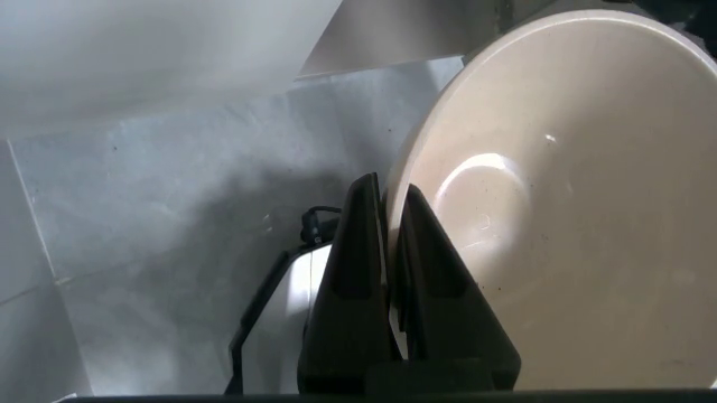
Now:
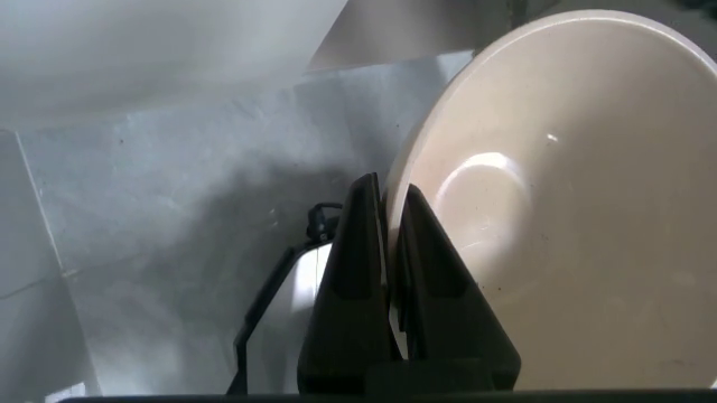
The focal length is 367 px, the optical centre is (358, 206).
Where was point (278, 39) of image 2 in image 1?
[270, 45]
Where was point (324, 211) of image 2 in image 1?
[318, 214]
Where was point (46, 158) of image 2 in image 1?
[39, 165]
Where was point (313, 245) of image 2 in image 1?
[307, 249]
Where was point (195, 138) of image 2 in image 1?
[189, 144]
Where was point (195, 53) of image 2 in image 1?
[188, 59]
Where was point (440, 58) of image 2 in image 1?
[431, 63]
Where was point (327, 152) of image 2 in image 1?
[321, 157]
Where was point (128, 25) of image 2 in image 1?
[121, 31]
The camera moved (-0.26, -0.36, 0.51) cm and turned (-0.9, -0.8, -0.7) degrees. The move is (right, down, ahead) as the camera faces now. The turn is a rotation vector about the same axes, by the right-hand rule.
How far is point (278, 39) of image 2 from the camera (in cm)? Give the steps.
Match in image 1: (270, 45)
Lens distortion: small
Without the rotation = (270, 45) rotated by (0.9, 0.8, 0.7) degrees = (277, 38)
Disparity in x = 277 - 278 = -1 px, too small to triangulate
Depth by eye: about 38.5 cm
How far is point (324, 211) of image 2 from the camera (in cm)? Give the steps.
Match in image 1: (318, 214)
Lens distortion: small
Without the rotation = (318, 214) rotated by (0.9, 0.8, 0.7) degrees = (323, 208)
Disparity in y = 208 - 211 = -3 px, too small to triangulate
Depth by eye: about 54.0 cm
